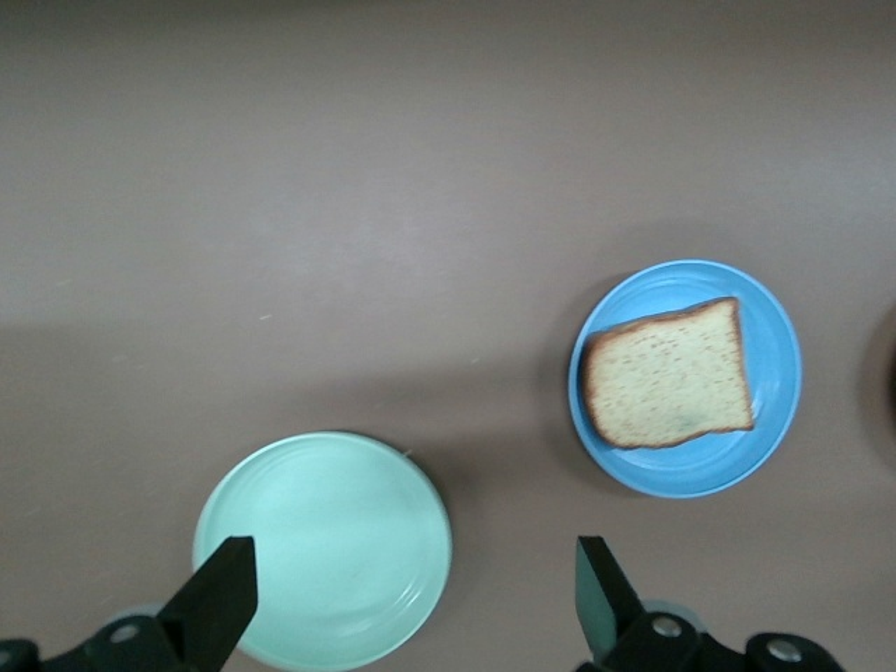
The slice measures 14.0cm across.
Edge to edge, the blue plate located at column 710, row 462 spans 20.1cm.
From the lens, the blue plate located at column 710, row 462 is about 46.2cm away.
